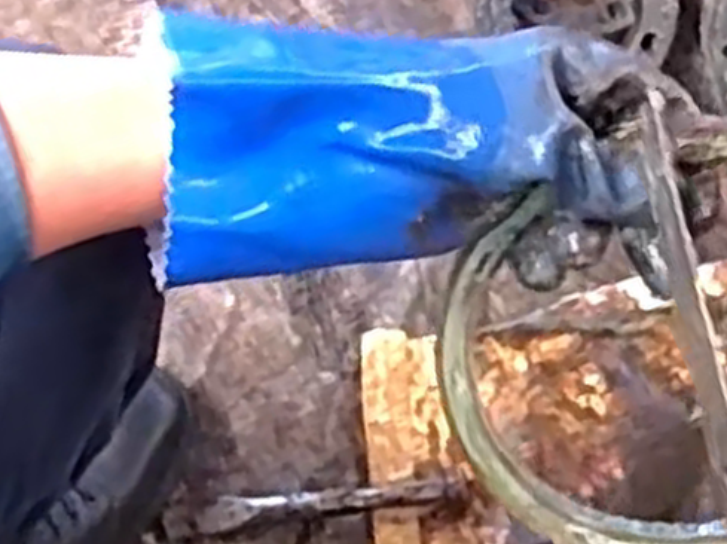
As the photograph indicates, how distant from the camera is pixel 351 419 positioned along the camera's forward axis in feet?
2.753

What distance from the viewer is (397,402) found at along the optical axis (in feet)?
2.717

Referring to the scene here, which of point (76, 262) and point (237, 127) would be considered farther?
point (76, 262)

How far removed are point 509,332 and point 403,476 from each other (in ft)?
0.404

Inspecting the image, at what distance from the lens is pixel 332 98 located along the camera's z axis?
14.61 inches

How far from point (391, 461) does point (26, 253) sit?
18.58 inches

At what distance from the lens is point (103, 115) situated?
14.79 inches

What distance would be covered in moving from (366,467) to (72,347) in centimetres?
40.1

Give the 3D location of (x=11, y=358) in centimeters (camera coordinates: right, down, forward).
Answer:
(-13.2, 3.2, 43.8)

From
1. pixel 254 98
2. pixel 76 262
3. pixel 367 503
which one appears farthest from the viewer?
pixel 367 503

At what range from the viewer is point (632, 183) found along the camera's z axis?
41.9 cm

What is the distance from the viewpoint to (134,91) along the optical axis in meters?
0.377

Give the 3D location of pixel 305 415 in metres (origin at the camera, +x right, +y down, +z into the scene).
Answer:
(-0.041, 0.101, 0.837)

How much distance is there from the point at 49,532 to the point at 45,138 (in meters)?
0.400

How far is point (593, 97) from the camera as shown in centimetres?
41.9

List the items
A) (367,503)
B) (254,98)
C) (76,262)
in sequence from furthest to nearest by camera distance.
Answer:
(367,503), (76,262), (254,98)

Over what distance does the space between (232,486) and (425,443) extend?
0.449 feet

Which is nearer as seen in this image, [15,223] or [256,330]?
[15,223]

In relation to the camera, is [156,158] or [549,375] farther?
[549,375]

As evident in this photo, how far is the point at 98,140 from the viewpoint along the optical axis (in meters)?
0.374

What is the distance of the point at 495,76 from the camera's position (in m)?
0.404

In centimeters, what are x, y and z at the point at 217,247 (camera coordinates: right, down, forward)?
(-4.9, -0.9, 39.3)

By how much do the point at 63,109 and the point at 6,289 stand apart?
8.1 cm
